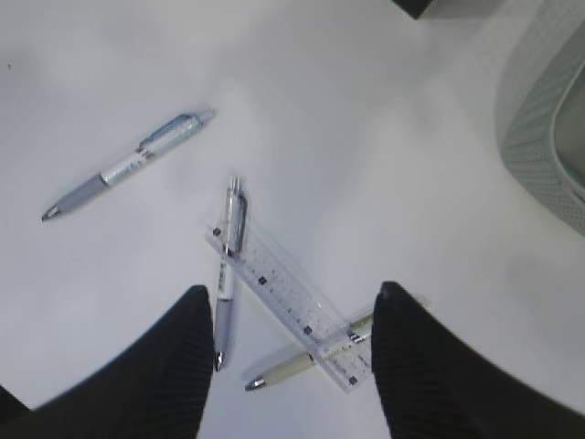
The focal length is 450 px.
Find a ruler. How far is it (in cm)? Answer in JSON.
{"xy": [262, 265], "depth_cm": 34.3}
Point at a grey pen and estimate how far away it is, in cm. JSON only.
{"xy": [186, 125], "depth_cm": 34.0}
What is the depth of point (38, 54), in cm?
34.8
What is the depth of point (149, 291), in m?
0.34
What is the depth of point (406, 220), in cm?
34.6
